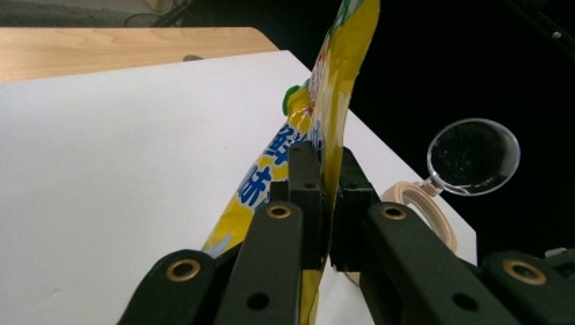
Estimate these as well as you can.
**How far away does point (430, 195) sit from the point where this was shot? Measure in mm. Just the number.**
309

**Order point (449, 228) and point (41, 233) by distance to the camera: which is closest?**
point (41, 233)

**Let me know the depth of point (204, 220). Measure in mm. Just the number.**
252

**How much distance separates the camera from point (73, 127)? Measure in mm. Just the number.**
238

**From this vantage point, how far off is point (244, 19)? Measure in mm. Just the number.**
1405

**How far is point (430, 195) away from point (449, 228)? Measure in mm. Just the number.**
38

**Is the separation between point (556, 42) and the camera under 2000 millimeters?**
Yes.

